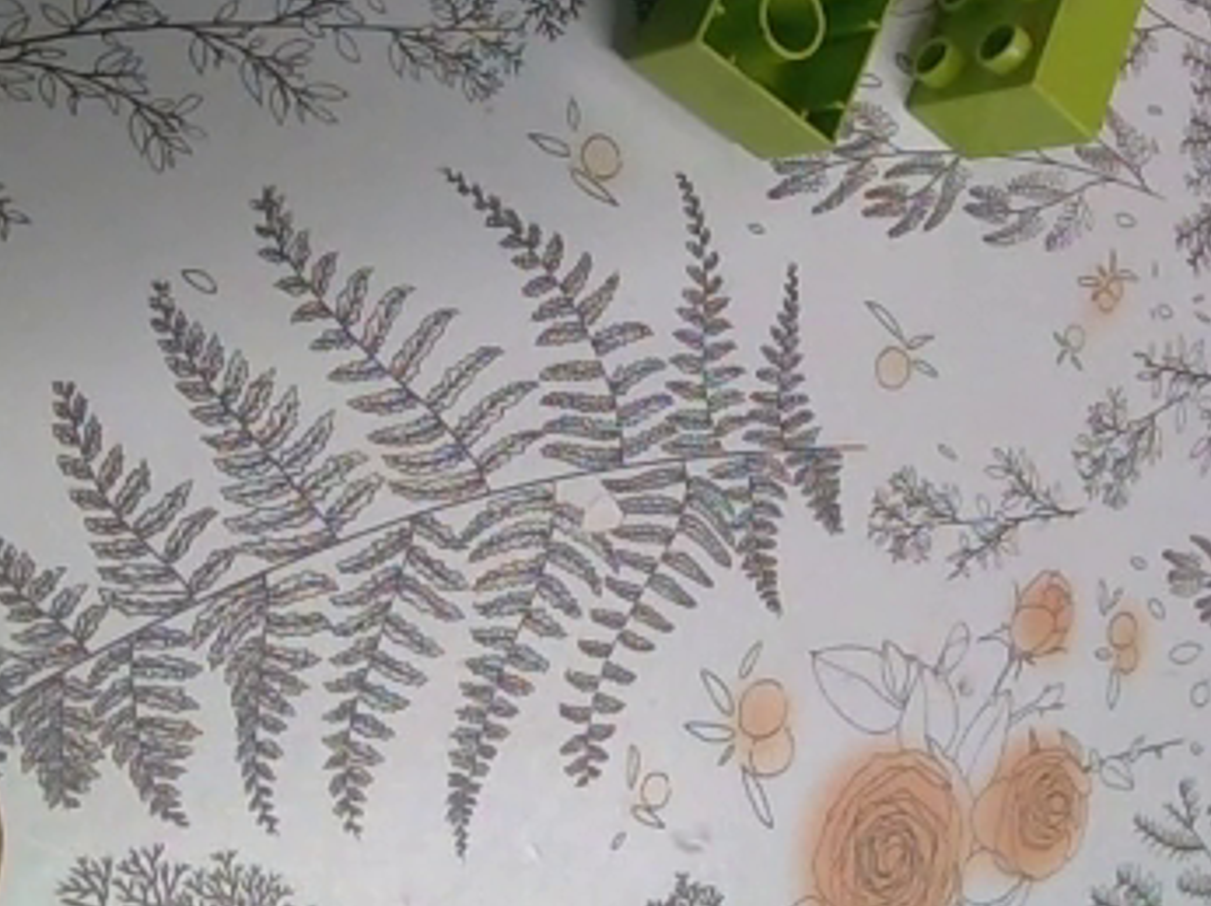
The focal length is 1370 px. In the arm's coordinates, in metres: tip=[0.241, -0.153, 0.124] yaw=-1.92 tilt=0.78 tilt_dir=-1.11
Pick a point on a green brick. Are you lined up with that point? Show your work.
Green brick: pixel (1023, 57)
Going straight down, the gripper lands at: (202, 585)
Offset right in the picture ≈ 0.133 m
Offset up in the picture ≈ 0.082 m
Picture right, in the arm's axes = (cos(yaw), sin(yaw)) = (cos(-1.92), sin(-1.92)) = (-0.342, -0.940)
Picture up, in the arm's axes = (-sin(yaw), cos(yaw)) = (0.940, -0.342)
Move = offset right · picture right + offset up · picture up = 0.133 · (-0.342, -0.940) + 0.082 · (0.940, -0.342) = (0.032, -0.153) m
New position = tip + move = (0.241, -0.153) + (0.032, -0.153) = (0.273, -0.306) m
Distance to move = √(0.032² + (-0.153)²) = 0.156 m
Lined up (within 0.02 m)? 0.156 ≥ 0.02, so no
